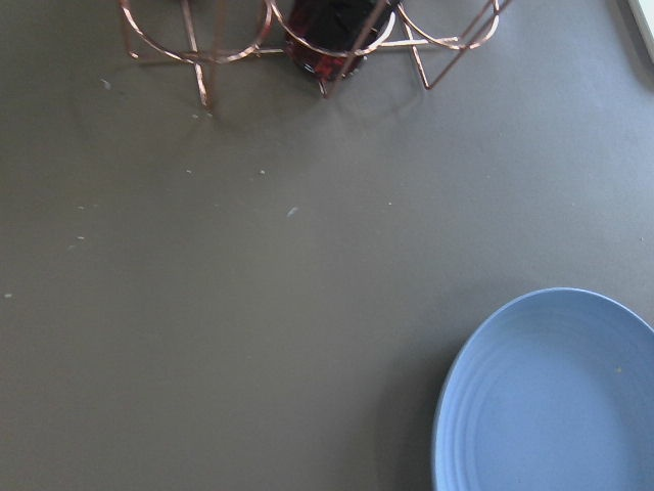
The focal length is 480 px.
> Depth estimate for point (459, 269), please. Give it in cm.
35.9 cm
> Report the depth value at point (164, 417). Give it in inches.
11.0 in
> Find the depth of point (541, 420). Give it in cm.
34.6 cm
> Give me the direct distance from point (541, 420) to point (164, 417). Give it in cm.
26.2 cm
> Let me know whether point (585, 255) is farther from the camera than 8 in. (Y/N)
Y
